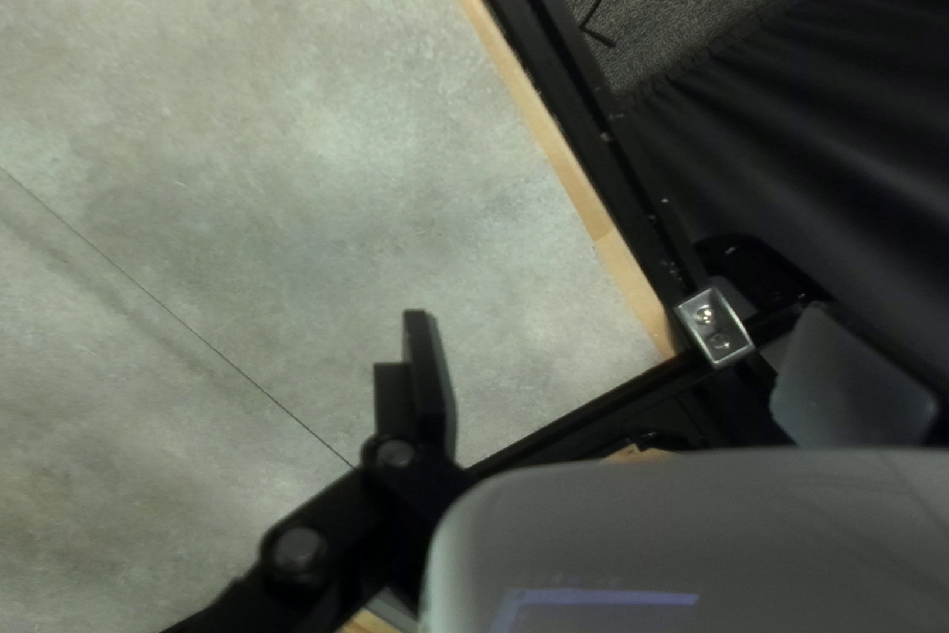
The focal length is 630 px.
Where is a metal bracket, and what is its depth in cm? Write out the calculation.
Pixel: (705, 310)
Endpoints: (693, 294), (736, 360)
Size in the image = sqrt((736 - 693)^2 + (360 - 294)^2) = 79 px
Actual size: about 3.4 cm
Distance = focal length * actual size / size in the image = 630 * 3.4 / 79 = 27.1 cm
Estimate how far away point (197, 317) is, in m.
0.275
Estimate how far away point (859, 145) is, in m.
0.672
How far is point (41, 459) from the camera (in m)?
0.319
